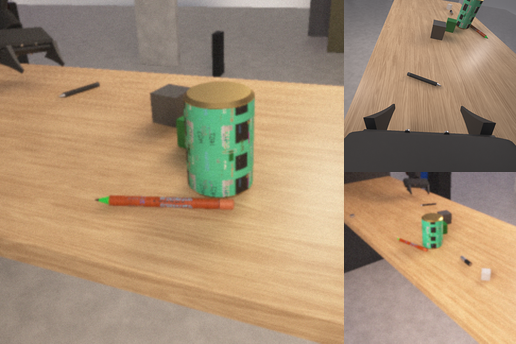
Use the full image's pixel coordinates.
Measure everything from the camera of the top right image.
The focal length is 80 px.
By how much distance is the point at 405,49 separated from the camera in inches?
9.57

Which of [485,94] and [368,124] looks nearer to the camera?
[368,124]

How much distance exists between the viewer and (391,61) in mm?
207

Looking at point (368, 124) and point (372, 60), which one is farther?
point (372, 60)

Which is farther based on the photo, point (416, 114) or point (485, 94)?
point (485, 94)

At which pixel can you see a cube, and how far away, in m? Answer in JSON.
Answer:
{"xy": [438, 30], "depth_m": 0.278}

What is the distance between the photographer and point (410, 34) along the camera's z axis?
29.2 cm

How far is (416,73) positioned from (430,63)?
0.057 meters

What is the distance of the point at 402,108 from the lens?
0.505 ft

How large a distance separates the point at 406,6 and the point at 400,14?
0.432 feet

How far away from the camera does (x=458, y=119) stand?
167 millimetres

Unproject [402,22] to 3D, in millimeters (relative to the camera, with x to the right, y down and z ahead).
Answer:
(-122, -280, 333)

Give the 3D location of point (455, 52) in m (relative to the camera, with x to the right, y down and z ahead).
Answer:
(0.086, -0.117, 0.284)

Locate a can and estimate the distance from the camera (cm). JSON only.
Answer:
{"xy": [468, 10], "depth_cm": 33.9}

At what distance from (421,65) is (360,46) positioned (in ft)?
4.609

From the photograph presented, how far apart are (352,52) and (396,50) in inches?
49.54

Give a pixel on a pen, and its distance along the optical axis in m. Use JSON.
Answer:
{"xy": [423, 79], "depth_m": 0.188}

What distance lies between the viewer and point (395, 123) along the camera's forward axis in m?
0.140

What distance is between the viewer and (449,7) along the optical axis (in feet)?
1.731

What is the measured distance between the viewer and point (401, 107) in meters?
0.155

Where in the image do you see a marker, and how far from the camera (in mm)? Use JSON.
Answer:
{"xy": [478, 31], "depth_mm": 398}

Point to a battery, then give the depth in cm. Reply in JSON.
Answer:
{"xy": [451, 12], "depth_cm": 47.4}
